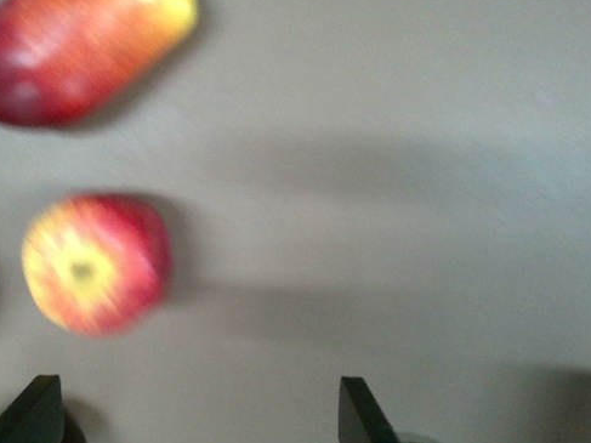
Viewing the camera frame correctly, on which side of the gripper is the apple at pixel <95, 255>, right or left?
Left
If the red fruit at pixel <78, 30> were knocked straight sideways toward the closer of the photo's left and right edges, which edge would it head for, left or right?
Left
Suppose a sheet of paper hides the photo's right half. Would most of the apple be hidden?
No
Scrolling through this picture from its upper end, which of the red fruit at pixel <78, 30> or the apple do you come across first?
The red fruit
If a right-to-left scan line sweeps across the photo, does it pass the gripper after or before the red fruit at pixel <78, 30>?
Before
If this photo were flipped upside down, would the apple appear above the red fruit at pixel <78, 30>?
Yes
